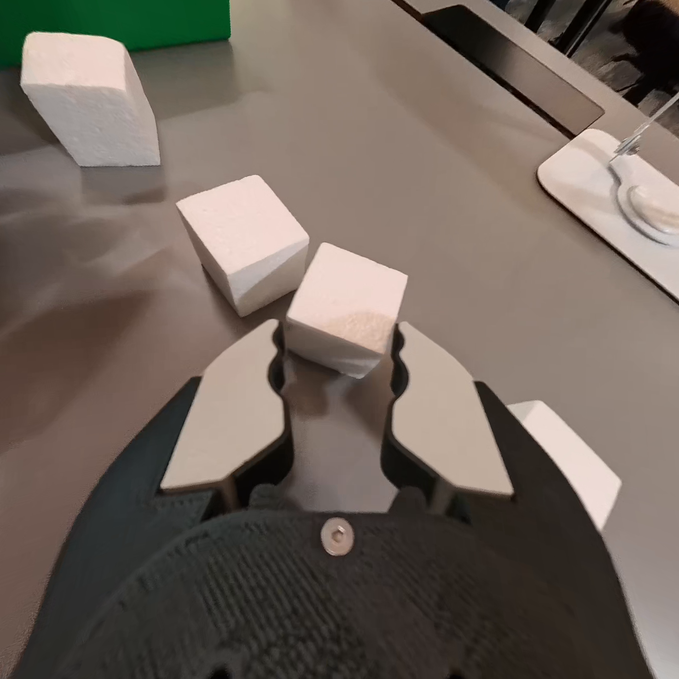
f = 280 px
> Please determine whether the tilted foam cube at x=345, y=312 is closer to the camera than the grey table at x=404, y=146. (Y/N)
Y
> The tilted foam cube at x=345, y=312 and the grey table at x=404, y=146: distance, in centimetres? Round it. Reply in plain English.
The real-world distance between the tilted foam cube at x=345, y=312 and the grey table at x=404, y=146 is approximately 22cm.
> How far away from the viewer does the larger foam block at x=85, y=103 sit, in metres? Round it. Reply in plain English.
In this image, the depth of the larger foam block at x=85, y=103 is roughly 0.16m.
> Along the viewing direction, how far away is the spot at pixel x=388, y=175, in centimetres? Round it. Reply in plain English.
Looking through the camera, the spot at pixel x=388, y=175 is about 25cm away.
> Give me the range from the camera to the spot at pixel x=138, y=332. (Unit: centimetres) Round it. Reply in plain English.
The spot at pixel x=138, y=332 appears at a camera distance of 16cm.
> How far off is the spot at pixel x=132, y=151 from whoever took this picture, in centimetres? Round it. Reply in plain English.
From where the picture was taken, the spot at pixel x=132, y=151 is about 19cm away.
